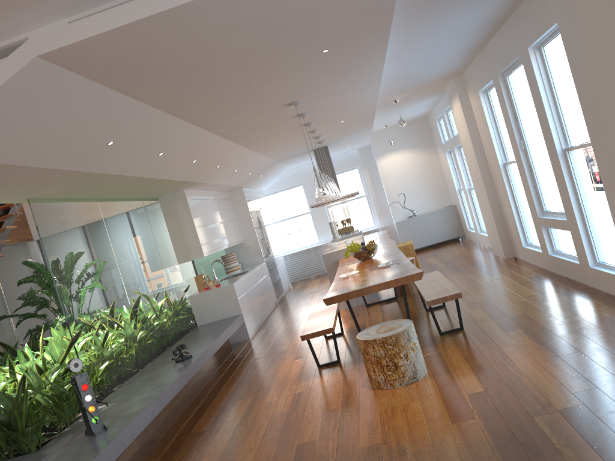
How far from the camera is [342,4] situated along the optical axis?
9.85ft

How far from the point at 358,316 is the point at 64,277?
3558 mm

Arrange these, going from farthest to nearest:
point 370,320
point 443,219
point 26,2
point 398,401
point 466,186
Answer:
point 443,219, point 466,186, point 370,320, point 398,401, point 26,2

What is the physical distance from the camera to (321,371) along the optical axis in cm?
498

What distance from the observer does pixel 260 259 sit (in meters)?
9.93

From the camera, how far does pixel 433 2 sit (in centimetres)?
402

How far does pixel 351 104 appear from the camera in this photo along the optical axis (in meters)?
6.25

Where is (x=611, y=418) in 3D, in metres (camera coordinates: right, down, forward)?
(1.56, 0.96, 2.73)

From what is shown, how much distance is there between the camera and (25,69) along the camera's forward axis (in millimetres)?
2541

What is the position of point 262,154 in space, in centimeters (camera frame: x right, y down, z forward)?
(-69, -118, 825)

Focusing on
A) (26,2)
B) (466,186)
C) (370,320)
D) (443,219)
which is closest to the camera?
(26,2)

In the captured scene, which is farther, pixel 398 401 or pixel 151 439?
pixel 151 439

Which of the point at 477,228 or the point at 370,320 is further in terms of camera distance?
the point at 477,228

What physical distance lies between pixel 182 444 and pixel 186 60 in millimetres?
2882

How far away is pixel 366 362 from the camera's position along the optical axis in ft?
13.5

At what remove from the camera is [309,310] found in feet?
27.2

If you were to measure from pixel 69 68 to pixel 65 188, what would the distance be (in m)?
2.12

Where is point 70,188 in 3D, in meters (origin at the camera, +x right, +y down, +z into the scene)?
(-2.09, -0.37, 4.70)

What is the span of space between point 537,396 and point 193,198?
5656mm

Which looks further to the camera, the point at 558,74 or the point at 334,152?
the point at 334,152

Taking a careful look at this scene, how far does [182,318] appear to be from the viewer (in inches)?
280

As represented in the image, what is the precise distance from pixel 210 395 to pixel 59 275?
1.84 metres

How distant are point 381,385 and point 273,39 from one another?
2.60m
